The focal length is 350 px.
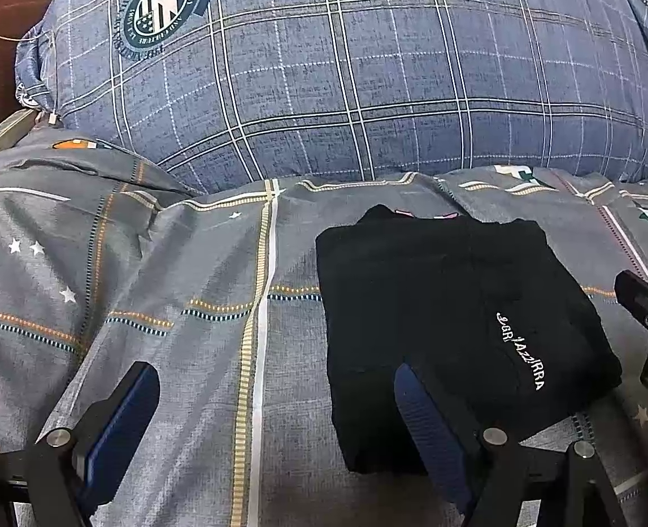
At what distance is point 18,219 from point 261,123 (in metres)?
0.306

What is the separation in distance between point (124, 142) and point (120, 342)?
1.030 ft

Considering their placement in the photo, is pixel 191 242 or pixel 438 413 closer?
pixel 438 413

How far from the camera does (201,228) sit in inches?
14.94

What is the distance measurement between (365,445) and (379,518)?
0.051m

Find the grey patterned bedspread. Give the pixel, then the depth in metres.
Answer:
(123, 295), 0.264 metres

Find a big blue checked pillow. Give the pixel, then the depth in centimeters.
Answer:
(349, 51), 38.4 centimeters

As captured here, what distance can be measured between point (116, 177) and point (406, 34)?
1.371 ft

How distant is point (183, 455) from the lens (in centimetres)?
17.2

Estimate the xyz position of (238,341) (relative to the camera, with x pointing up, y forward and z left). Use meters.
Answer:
(-0.055, 0.237, 0.060)

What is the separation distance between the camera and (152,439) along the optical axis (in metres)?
0.180

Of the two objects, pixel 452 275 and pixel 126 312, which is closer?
pixel 452 275

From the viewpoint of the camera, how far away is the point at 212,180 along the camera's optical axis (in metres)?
0.451

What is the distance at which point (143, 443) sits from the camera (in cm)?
17.8

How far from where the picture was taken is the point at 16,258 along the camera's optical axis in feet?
0.734

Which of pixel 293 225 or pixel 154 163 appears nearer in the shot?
pixel 293 225

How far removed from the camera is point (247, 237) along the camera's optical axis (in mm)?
333

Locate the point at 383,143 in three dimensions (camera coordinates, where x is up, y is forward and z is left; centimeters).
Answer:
(15.7, 43.8, -8.2)

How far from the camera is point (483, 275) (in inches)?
8.36
